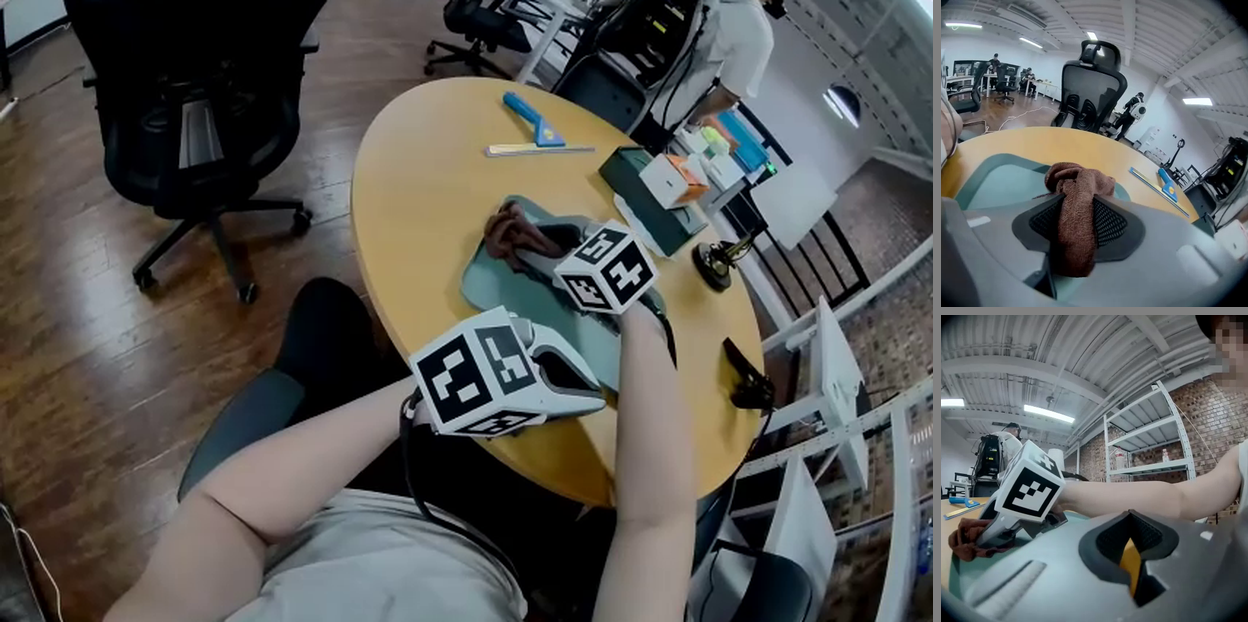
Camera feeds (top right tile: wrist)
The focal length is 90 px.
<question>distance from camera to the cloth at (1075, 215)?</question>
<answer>About 7.6 cm.</answer>
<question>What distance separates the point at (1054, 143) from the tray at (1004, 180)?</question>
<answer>Somewhere around 13.2 cm.</answer>
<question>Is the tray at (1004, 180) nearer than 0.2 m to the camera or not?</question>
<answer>Yep.</answer>
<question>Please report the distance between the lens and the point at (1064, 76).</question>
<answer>Close to 55.4 cm.</answer>
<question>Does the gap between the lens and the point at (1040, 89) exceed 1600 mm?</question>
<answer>Yep.</answer>
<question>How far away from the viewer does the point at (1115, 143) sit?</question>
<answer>Close to 39.6 cm.</answer>
